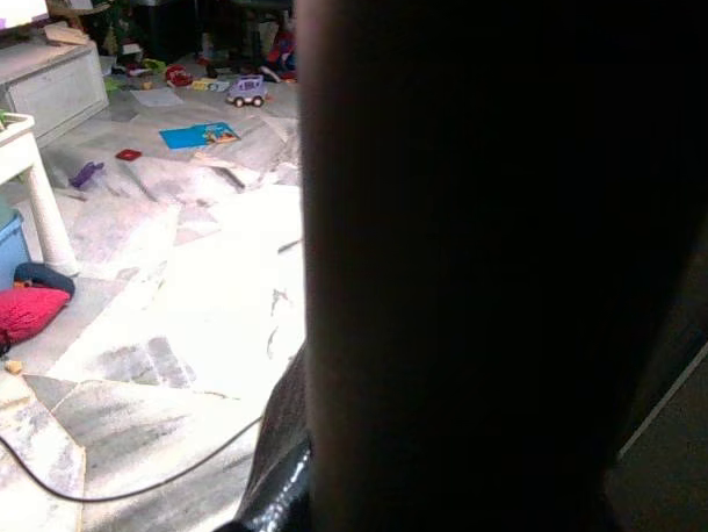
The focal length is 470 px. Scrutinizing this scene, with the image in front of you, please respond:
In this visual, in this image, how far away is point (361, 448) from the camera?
64mm

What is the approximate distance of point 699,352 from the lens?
0.430 m

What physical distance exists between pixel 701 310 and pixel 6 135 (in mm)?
1178

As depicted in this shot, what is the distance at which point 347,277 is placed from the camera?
0.059 meters

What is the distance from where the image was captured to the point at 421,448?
0.061 metres

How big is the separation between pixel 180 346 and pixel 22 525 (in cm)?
40.8

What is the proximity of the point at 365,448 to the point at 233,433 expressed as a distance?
3.013 feet

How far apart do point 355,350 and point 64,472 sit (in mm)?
978

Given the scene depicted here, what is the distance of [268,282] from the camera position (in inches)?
49.32

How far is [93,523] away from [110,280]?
62.3 cm

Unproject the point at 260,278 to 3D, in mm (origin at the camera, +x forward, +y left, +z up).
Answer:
(1267, 255, -34)

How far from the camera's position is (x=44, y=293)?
1074 mm

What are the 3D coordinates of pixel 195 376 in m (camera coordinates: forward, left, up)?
(0.994, 0.339, -0.237)

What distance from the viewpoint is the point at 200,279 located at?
4.074 ft

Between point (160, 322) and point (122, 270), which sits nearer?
point (160, 322)

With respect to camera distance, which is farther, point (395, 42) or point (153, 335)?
point (153, 335)

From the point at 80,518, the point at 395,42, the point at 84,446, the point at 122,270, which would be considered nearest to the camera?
the point at 395,42

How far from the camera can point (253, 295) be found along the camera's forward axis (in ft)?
3.972

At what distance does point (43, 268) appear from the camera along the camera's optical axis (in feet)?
3.727

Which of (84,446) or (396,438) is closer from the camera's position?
(396,438)

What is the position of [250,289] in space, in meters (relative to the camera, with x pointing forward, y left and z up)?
(1.226, 0.275, -0.063)

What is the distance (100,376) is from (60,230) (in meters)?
0.405

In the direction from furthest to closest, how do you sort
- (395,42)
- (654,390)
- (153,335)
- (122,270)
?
(122,270), (153,335), (654,390), (395,42)
